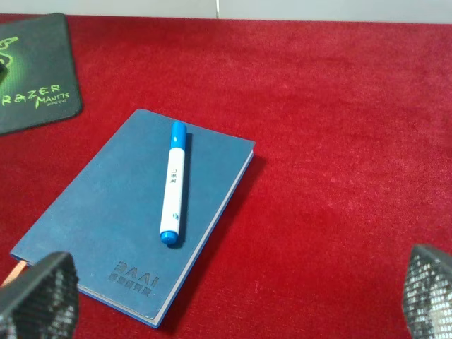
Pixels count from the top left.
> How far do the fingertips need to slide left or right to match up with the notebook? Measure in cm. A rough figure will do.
11 centimeters left.
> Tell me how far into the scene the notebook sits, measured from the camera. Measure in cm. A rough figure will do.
41 centimeters.
